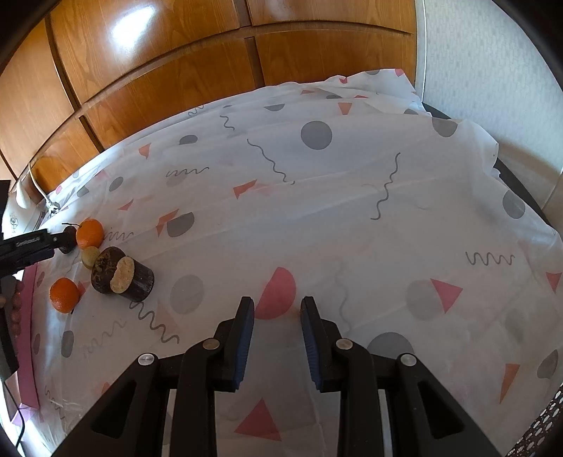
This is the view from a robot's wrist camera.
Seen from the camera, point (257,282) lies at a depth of 14.0 cm.
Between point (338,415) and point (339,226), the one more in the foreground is point (338,415).
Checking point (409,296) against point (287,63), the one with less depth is point (409,296).
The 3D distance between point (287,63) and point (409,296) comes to 42.4 cm.
